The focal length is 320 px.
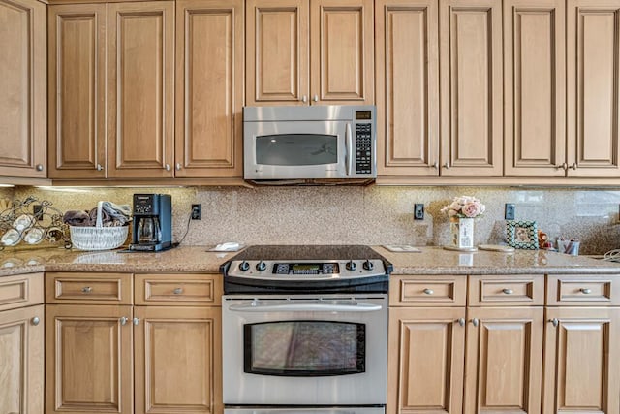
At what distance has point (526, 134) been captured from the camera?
5.95 feet

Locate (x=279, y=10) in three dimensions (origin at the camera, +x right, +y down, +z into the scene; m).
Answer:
(-0.17, -1.11, 1.82)

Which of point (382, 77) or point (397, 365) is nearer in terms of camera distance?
point (397, 365)

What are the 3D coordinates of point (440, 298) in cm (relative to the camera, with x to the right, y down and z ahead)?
(61, 42, 149)

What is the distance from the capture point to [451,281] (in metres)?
1.49

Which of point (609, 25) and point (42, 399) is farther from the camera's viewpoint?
point (609, 25)

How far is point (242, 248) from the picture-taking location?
1.99 metres

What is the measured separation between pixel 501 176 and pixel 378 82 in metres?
0.88

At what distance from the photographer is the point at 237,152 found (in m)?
1.82

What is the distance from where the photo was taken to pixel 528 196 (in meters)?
2.14

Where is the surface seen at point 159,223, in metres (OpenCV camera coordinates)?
(-0.88, 0.10, 1.87)

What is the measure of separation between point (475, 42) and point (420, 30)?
315mm

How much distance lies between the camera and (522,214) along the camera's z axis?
2.13 metres

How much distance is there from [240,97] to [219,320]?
120 cm

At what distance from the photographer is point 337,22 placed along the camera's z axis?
1808mm

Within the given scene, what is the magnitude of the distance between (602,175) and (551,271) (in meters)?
0.79

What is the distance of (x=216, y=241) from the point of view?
2156 mm

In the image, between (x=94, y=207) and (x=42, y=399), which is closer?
(x=42, y=399)

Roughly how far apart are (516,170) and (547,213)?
577 millimetres

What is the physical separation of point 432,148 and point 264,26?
1175 mm

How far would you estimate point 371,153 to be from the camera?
1.75 m
